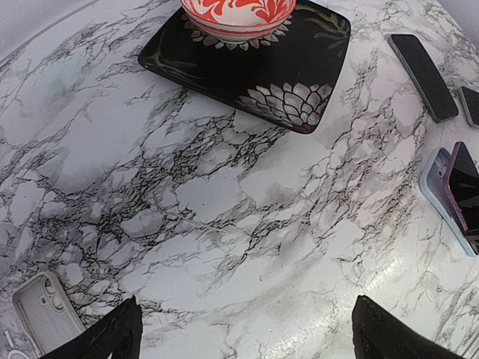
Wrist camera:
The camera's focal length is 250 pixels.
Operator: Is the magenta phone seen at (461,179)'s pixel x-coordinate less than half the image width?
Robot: no
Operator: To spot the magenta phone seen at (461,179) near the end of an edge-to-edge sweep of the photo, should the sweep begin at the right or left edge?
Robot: left
